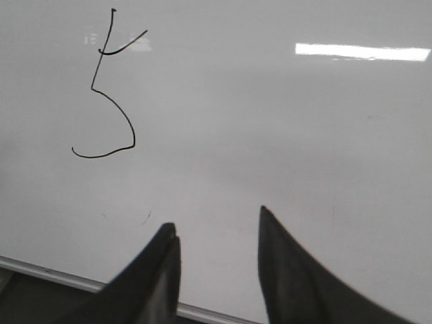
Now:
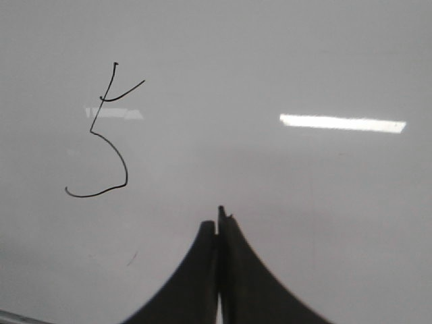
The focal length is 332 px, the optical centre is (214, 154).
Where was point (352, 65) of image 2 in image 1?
[390, 9]
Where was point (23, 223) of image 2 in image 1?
[34, 183]
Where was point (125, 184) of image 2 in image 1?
[133, 145]
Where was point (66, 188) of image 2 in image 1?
[72, 148]
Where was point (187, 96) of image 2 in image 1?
[195, 48]
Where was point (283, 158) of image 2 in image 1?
[303, 119]
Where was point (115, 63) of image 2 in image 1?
[113, 10]
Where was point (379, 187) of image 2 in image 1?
[408, 152]
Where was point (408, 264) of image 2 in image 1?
out of view
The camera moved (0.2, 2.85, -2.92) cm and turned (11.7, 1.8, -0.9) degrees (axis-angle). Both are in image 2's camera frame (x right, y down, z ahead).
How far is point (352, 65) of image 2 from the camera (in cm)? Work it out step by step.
Match in image 1: (390, 9)
Lens distortion: small
Without the rotation = (390, 9) rotated by (-11.7, -1.8, 0.9) degrees = (368, 88)
Shift in y = 88 − 65 = 23 px
Pixels from centre = 88 − 154 = -66 px
Depth = (focal length × move down − pixels from centre × move ahead) ÷ shift = (332 × 2.85 − (-66) × (-2.92)) ÷ 23 = (946.2 − 192.72) ÷ 23 = 753.48 ÷ 23 = 32.8 cm
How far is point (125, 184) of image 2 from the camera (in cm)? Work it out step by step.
Match in image 1: (133, 145)
Lens distortion: small
Without the rotation = (133, 145) rotated by (-11.7, -1.8, 0.9) degrees = (120, 212)
Shift in y = 212 − 184 = 28 px
Pixels from centre = 212 − 154 = 58 px
Depth = (focal length × move down − pixels from centre × move ahead) ÷ shift = (332 × 2.85 − 58 × (-2.92)) ÷ 28 = (946.2 − (-169.36)) ÷ 28 = 1115.56 ÷ 28 = 39.8 cm
